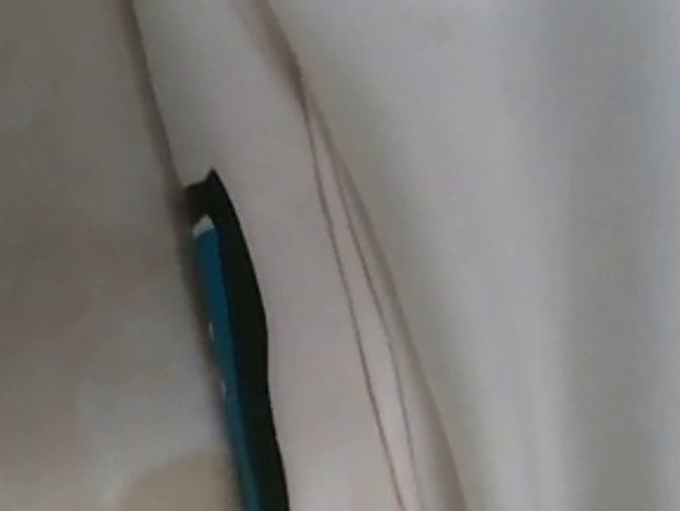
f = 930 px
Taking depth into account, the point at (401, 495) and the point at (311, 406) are 0.03 meters apart.
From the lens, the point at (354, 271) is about 0.19 meters away.
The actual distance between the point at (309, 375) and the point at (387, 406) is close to 0.02 meters.
